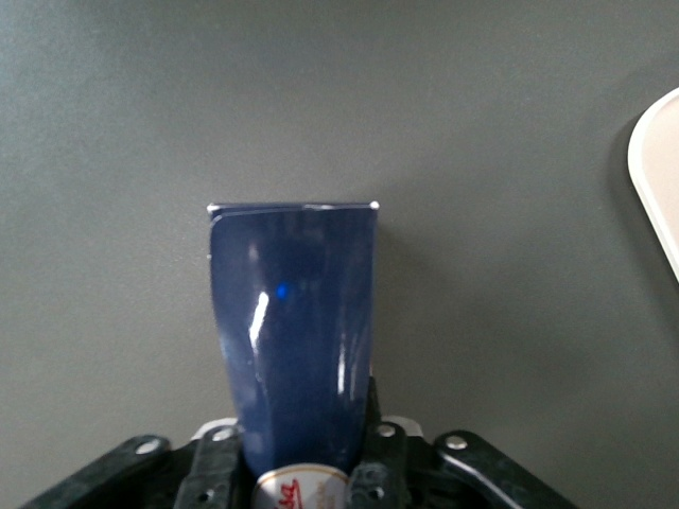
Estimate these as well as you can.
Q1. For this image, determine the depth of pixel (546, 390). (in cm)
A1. 22.4 cm

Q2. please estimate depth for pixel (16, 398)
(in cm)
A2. 22.3 cm

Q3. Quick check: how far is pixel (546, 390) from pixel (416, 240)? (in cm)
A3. 11.0 cm

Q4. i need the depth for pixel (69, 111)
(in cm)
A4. 21.4 cm

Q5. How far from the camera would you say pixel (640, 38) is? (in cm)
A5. 21.2 cm

